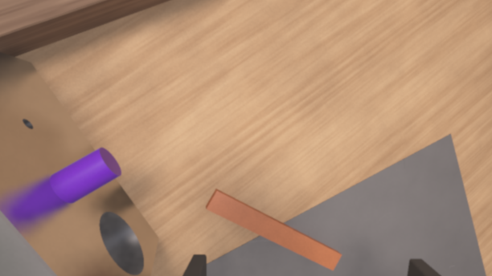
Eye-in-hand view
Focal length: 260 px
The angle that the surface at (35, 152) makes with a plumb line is 0 degrees.
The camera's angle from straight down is 14 degrees.
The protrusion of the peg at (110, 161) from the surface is 1.7 centimeters.
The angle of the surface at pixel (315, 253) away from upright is 90 degrees.
